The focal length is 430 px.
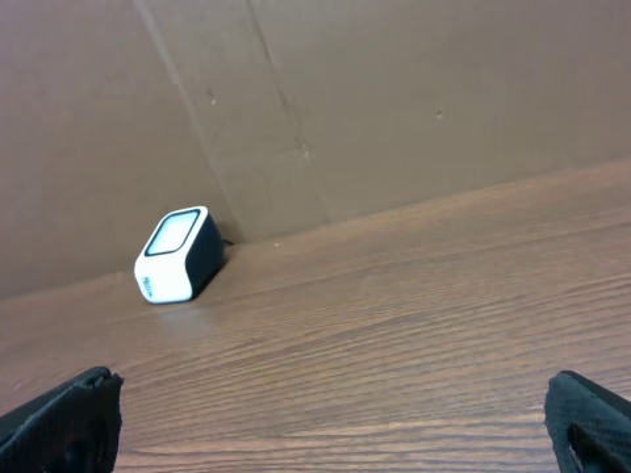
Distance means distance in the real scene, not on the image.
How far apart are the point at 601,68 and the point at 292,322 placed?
1.575 feet

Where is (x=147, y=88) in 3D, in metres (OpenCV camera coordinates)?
(-0.239, -0.212, 0.625)

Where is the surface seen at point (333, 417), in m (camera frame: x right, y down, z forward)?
(0.014, 0.139, 0.328)

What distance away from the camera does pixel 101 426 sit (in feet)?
0.300

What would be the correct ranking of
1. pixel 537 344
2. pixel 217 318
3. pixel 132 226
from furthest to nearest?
pixel 132 226 → pixel 217 318 → pixel 537 344

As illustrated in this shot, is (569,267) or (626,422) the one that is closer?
(626,422)

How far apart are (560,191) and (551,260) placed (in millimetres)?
156

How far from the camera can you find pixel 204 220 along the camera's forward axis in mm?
613

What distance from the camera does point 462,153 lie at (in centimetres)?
57.8

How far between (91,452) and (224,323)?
42.8 centimetres

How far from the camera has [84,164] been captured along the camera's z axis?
2.345 ft

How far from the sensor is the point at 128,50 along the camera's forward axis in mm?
604

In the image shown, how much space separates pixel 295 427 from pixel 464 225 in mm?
319

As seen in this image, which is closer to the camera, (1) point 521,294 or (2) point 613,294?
(2) point 613,294

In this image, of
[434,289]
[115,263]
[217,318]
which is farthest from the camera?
[115,263]

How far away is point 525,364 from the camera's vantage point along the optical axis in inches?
12.08

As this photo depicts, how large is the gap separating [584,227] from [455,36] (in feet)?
0.905

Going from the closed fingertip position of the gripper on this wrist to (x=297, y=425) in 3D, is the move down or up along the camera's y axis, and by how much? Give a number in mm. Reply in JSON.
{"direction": "down", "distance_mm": 112}

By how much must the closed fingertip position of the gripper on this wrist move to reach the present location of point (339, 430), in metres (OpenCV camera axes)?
(0.012, 0.109, 0.220)

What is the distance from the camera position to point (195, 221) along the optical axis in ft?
2.024

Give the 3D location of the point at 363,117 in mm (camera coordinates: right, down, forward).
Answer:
(67, -164, 583)

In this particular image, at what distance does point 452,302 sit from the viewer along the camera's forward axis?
398 mm

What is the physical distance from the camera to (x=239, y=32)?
1.843 ft

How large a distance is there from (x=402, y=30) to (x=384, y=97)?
0.084 metres

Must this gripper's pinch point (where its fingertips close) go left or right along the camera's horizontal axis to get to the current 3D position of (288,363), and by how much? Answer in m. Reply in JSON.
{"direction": "left", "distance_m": 0.031}

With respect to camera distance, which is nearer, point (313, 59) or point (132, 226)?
point (313, 59)

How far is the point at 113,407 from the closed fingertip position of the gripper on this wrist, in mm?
51
